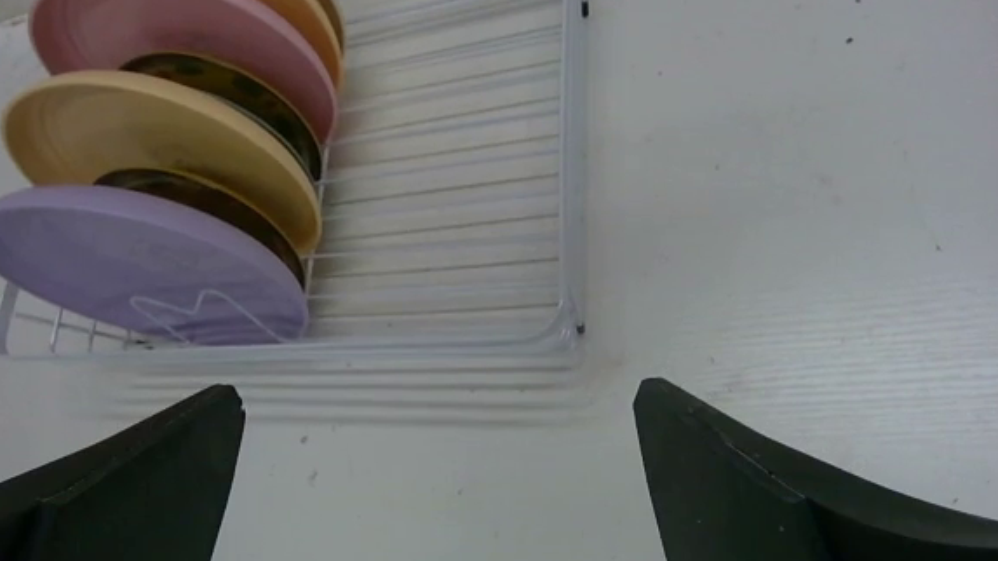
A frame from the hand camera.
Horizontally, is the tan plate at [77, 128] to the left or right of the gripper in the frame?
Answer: left
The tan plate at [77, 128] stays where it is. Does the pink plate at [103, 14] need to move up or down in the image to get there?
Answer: down
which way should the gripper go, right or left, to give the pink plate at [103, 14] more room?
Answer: right
